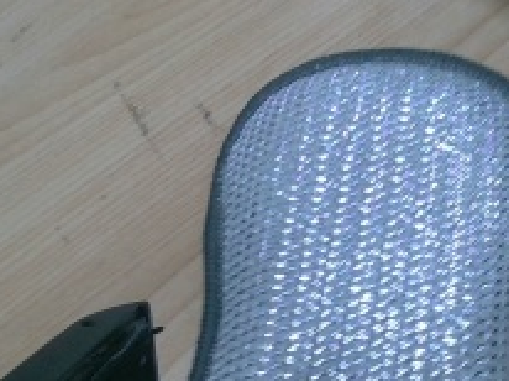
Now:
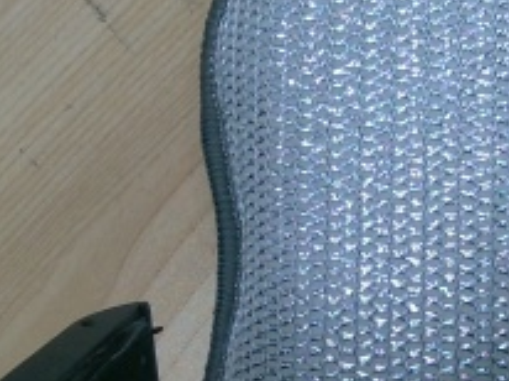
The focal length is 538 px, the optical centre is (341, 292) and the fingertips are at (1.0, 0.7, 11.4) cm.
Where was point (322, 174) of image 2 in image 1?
[293, 268]
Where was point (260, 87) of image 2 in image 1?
[255, 195]
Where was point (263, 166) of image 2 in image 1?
[247, 257]
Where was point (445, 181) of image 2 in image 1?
[393, 283]
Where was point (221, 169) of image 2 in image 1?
[215, 257]
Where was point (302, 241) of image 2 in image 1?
[269, 321]
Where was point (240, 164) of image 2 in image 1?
[230, 254]
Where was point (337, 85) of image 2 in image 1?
[315, 199]
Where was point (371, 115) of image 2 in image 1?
[339, 225]
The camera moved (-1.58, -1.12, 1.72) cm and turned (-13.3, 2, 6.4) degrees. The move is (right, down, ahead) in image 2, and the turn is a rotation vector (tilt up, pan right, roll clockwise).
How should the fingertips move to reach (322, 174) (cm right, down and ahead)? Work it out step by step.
In image 1: (293, 268)
Lens distortion: small
With the camera's turn undone = (293, 268) rotated by (13.3, -2, -6.4) degrees = (262, 146)
Parallax in x = 262 - 322 = -60 px
Pixels from centre = 262 - 341 = -79 px
Depth = (focal length * move right - pixels from centre * move ahead) / parallax = (538 * (-1.58) - (-79) * 1.72) / (-60) = (-850.04 - (-135.88)) / (-60) = -714.16 / (-60) = 11.9 cm
Right of the camera = (x - centre x) * depth / focal length = (322 - 341) * 11.9 / 538 = -0.4 cm
Down from the camera = (y - centre y) * depth / focal length = (174 - 292) * 11.9 / 538 = -2.6 cm
From the fingertips = (right, down, depth) - fingertips = (-0.4, -2.6, 11.9) - (1.0, 0.7, 11.4) = (-1.4, -3.3, 0.5) cm
Between the fingers? no
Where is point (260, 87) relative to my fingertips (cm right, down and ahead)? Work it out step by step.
In image 1: (255, 195)
Lens distortion: small
With the camera's turn undone = (255, 195) rotated by (13.3, -2, -6.4) degrees = (210, 69)
Parallax in x = 210 - 260 = -50 px
Pixels from centre = 210 - 341 = -131 px
Depth = (focal length * move right - pixels from centre * move ahead) / parallax = (538 * (-1.58) - (-131) * 1.72) / (-50) = (-850.04 - (-225.32)) / (-50) = -624.72 / (-50) = 12.5 cm
Right of the camera = (x - centre x) * depth / focal length = (260 - 341) * 12.5 / 538 = -1.9 cm
Down from the camera = (y - centre y) * depth / focal length = (87 - 292) * 12.5 / 538 = -4.8 cm
From the fingertips = (right, down, depth) - fingertips = (-1.9, -4.8, 12.5) - (1.0, 0.7, 11.4) = (-2.9, -5.5, 1.1) cm
Between the fingers? no
